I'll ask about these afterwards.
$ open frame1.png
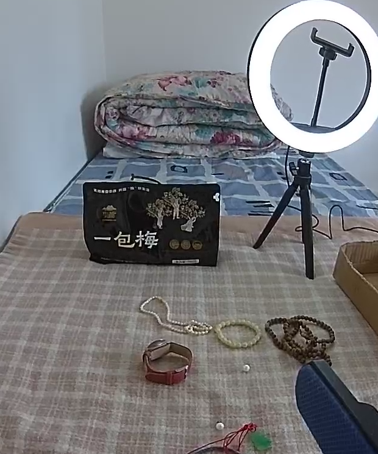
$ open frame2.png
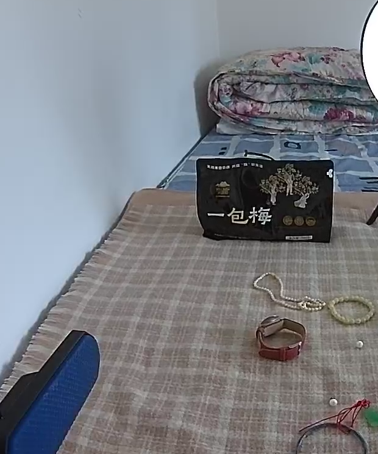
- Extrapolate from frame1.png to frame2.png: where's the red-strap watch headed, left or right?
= right
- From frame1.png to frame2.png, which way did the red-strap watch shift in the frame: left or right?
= right
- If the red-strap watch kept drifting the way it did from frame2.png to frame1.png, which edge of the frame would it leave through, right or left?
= left
